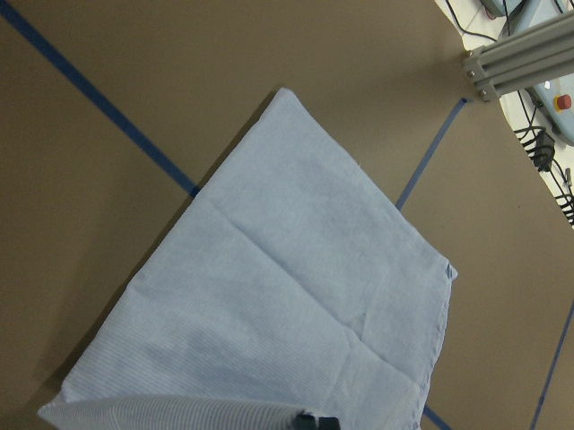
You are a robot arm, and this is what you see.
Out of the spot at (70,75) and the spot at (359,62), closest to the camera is the spot at (70,75).
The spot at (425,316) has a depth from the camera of 0.49 metres.
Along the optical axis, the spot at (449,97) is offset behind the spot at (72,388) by 0.25 metres.
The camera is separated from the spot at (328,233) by 0.42 metres.
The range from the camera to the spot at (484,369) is 0.55 metres.
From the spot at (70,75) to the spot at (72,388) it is 0.22 metres.
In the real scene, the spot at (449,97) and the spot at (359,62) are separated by 0.15 metres, point to point.
